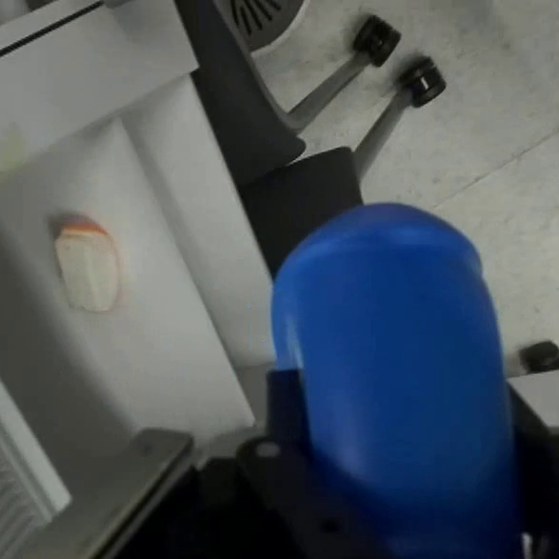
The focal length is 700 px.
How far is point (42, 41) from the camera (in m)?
0.353
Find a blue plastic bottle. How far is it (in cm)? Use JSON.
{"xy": [383, 312], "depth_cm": 13.8}
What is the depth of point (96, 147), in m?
0.425
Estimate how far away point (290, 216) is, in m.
0.593
